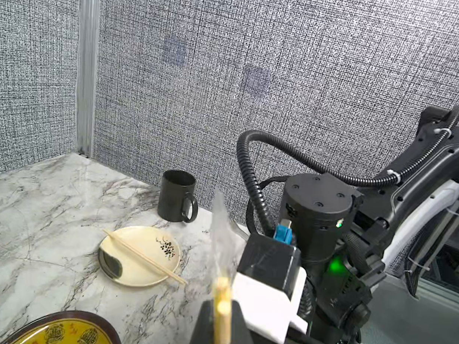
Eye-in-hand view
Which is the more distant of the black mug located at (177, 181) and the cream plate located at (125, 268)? It would be the black mug.
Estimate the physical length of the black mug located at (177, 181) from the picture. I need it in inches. Probably 4.6 inches.
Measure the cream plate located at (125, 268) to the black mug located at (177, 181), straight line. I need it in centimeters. About 23.7 centimeters apart.
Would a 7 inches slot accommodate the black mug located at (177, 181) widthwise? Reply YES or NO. YES
